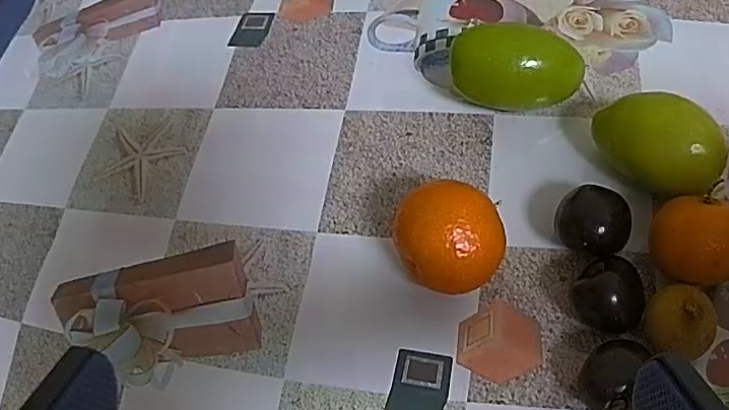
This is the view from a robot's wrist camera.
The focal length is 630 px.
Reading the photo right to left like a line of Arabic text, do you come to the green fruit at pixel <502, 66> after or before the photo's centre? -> before
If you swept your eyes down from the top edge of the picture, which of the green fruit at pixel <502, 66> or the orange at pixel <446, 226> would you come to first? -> the green fruit
